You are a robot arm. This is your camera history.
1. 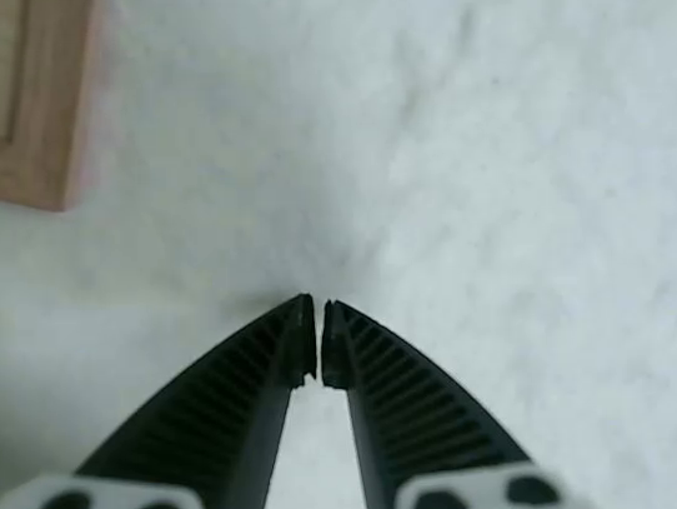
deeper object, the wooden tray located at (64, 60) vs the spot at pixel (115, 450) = the wooden tray located at (64, 60)
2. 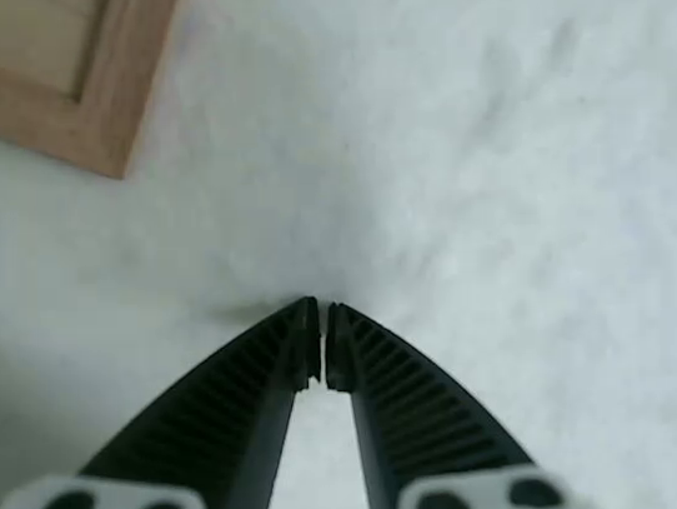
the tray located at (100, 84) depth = 3.9 inches
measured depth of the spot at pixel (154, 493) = 2.9 inches
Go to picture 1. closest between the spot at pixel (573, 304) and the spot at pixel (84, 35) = the spot at pixel (84, 35)
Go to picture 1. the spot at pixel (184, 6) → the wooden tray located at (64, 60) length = 1.0 inches
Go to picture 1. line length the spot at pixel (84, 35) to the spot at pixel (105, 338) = 2.4 inches
